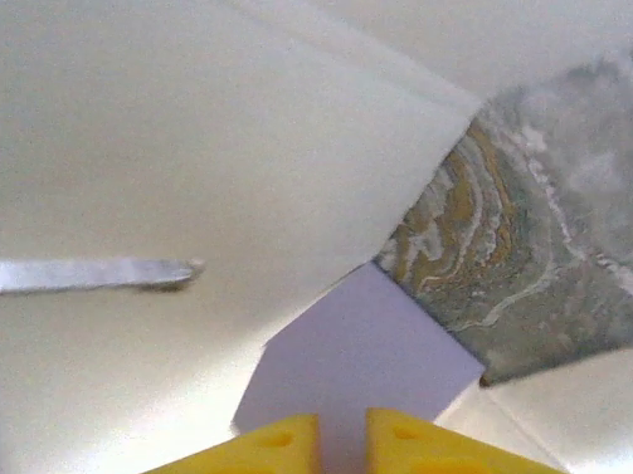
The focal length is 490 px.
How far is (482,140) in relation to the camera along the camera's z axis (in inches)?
4.15

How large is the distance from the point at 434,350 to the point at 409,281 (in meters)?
0.017

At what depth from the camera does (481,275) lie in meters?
0.108

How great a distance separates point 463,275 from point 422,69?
48mm

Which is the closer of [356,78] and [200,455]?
[200,455]

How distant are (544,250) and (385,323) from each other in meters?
0.039

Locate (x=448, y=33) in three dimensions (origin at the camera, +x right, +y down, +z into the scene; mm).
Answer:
(29, -45, 108)

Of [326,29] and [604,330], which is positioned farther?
[326,29]

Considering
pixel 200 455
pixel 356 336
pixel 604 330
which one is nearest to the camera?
pixel 200 455

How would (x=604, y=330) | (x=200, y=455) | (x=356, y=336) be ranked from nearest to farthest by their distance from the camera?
(x=200, y=455)
(x=604, y=330)
(x=356, y=336)

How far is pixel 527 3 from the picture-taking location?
0.323 ft

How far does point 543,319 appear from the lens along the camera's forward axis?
101 millimetres

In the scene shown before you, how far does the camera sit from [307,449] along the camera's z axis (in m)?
0.076

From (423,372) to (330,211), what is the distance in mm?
47

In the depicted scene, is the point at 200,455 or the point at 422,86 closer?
the point at 200,455

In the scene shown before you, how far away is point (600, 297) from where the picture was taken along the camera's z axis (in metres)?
0.095

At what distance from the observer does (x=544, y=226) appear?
0.328 feet

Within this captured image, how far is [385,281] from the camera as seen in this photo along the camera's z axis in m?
0.121

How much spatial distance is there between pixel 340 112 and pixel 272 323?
0.061 m

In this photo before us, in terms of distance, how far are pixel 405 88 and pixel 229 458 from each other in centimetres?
8.6

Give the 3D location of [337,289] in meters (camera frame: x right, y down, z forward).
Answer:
(0.006, 0.013, 0.124)

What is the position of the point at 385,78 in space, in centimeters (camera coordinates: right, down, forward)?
(1.7, -3.8, 11.7)

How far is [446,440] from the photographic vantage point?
0.248ft
